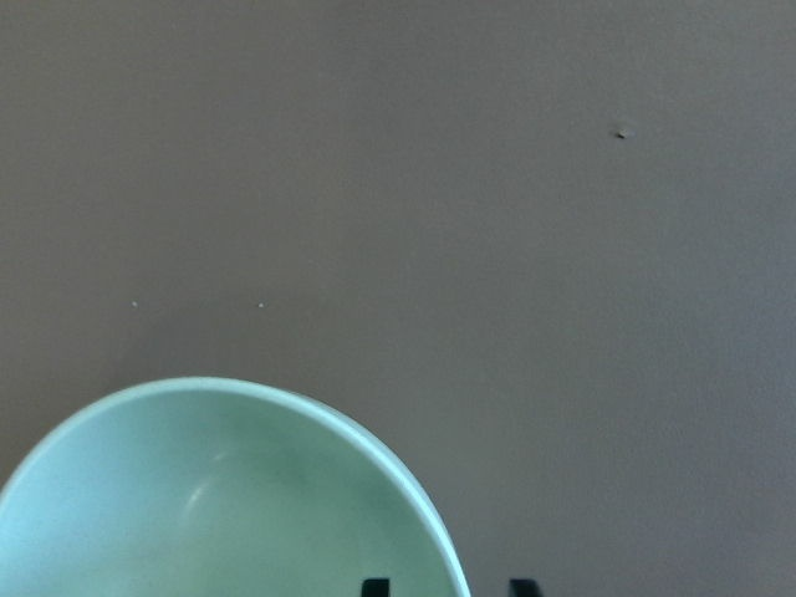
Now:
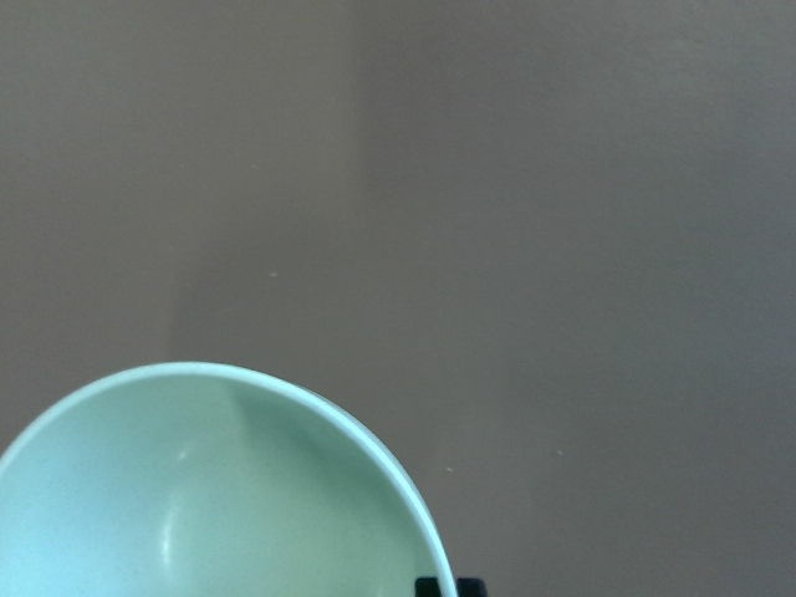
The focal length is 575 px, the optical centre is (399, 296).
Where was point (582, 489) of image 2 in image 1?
[274, 349]
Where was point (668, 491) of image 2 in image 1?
[364, 367]
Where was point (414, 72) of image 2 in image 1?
out of view
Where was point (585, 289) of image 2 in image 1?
[333, 115]
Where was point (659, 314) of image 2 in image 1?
[406, 161]
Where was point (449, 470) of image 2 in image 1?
[133, 303]
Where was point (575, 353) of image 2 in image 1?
[304, 190]
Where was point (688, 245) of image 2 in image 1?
[458, 86]
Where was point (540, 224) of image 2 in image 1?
[303, 27]
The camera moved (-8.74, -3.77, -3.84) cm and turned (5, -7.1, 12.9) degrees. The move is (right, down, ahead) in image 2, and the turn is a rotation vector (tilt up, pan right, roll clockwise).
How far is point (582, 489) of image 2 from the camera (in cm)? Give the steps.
Match in image 1: (274, 349)
Lens distortion: small
Corrected for the turn = (274, 349) rotated by (-5, 7.1, -12.9) degrees = (366, 417)
Parallax in x = 366 - 582 = -216 px
Pixels from centre = 366 - 399 = -33 px
Depth = (focal length · move right - pixels from centre · move ahead) / parallax = (575 · (-8.74) - (-33) · (-3.84)) / (-216) = (-5025.5 - 126.72) / (-216) = -5152.22 / (-216) = 23.9 cm
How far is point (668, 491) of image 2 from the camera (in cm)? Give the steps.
Match in image 1: (364, 367)
Lens distortion: small
Corrected for the turn = (364, 367) rotated by (-5, 7.1, -12.9) degrees = (458, 417)
Parallax in x = 458 - 668 = -210 px
Pixels from centre = 458 - 399 = 59 px
Depth = (focal length · move right - pixels from centre · move ahead) / parallax = (575 · (-8.74) - 59 · (-3.84)) / (-210) = (-5025.5 - (-226.56)) / (-210) = -4798.94 / (-210) = 22.9 cm
